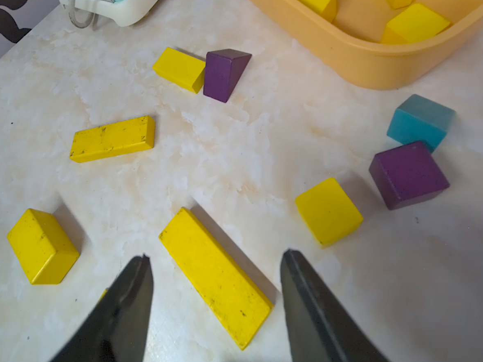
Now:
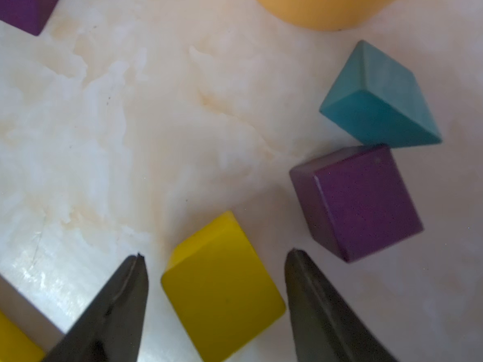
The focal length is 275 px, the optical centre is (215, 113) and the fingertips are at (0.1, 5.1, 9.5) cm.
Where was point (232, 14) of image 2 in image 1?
[327, 86]
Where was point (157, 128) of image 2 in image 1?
[286, 145]
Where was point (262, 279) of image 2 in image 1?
[349, 205]
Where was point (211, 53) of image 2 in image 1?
[315, 106]
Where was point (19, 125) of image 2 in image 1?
[217, 143]
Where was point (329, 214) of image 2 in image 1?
[387, 176]
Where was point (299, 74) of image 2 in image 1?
[371, 114]
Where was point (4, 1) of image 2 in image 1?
[213, 88]
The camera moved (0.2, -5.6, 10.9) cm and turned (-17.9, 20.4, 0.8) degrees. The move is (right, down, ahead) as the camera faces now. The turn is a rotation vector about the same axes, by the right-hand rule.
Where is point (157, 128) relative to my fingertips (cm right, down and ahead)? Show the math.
Same point in image 1: (286, 145)
Lens distortion: small
Corrected for the turn = (286, 145) rotated by (17.9, -20.4, -0.8) degrees = (186, 57)
Shift in y = 57 - 128 = -71 px
Pixels from centre = 57 - 113 = -56 px
Depth = (focal length * move down - pixels from centre * move ahead) / shift = (275 * (-5.6) - (-56) * 10.9) / (-71) = (-1540 - (-610.4)) / (-71) = -929.6 / (-71) = 13.1 cm
Right of the camera = (x - centre x) * depth / focal length = (157 - 215) * 13.1 / 275 = -2.8 cm
Down from the camera = (y - centre y) * depth / focal length = (128 - 113) * 13.1 / 275 = 0.7 cm
Offset = (right, down, depth) - fingertips = (-2.8, 0.7, 13.1) - (0.1, 5.1, 9.5) = (-2.9, -4.4, 3.6) cm
Between the fingers? no
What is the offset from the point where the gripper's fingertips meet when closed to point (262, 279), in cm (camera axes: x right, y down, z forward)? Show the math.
Same point in image 1: (349, 205)
Lens distortion: small
Corrected for the turn = (349, 205) rotated by (17.9, -20.4, -0.8) degrees = (238, 110)
Shift in y = 110 - 279 = -169 px
Pixels from centre = 110 - 113 = -3 px
Depth = (focal length * move down - pixels from centre * move ahead) / shift = (275 * (-5.6) - (-3) * 10.9) / (-169) = (-1540 - (-32.7)) / (-169) = -1507.3 / (-169) = 8.9 cm
Right of the camera ~ 1.5 cm
Down from the camera ~ 5.1 cm
Offset = (right, down, depth) - fingertips = (1.5, 5.1, 8.9) - (0.1, 5.1, 9.5) = (1.4, 0.0, -0.6) cm
Between the fingers? yes
